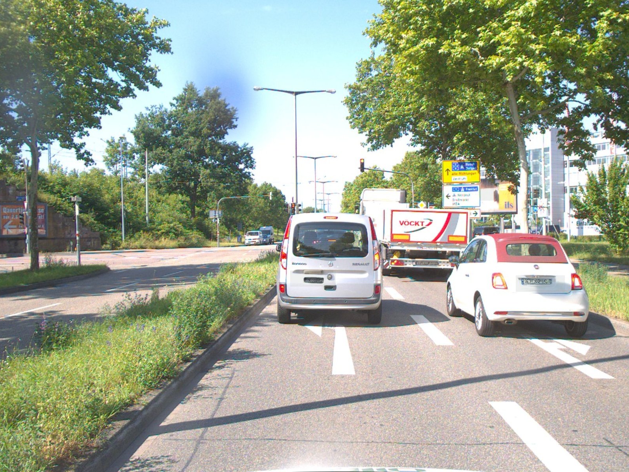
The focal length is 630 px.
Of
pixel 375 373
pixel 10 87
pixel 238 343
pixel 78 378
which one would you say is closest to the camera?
pixel 78 378

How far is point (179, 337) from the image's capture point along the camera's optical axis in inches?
260

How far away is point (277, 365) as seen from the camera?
7.25 metres

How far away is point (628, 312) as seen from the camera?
1009 cm

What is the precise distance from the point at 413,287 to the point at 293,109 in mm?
25768

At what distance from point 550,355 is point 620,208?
2671 cm

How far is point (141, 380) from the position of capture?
557cm

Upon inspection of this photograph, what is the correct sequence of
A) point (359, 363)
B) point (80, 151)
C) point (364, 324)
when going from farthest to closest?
1. point (80, 151)
2. point (364, 324)
3. point (359, 363)

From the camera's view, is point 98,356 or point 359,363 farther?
point 359,363

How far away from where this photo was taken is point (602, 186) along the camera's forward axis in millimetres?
31189

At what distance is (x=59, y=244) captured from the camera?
57.7 metres

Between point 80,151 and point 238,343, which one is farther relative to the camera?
point 80,151

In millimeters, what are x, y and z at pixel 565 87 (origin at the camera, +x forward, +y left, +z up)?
(22015, -8858, 4974)

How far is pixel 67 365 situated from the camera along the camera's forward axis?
19.5ft

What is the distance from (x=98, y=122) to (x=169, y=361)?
79.7ft

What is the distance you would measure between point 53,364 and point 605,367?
19.3 ft

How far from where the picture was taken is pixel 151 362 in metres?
5.68

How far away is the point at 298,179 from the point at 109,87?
18178 mm

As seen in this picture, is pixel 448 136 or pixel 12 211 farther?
pixel 12 211

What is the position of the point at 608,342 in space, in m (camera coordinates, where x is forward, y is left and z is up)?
(8.80, -4.15, -1.43)

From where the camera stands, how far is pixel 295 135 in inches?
1625

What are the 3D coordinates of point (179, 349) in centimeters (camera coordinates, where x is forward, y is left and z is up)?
(665, 139, -112)

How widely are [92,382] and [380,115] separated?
29.8 metres
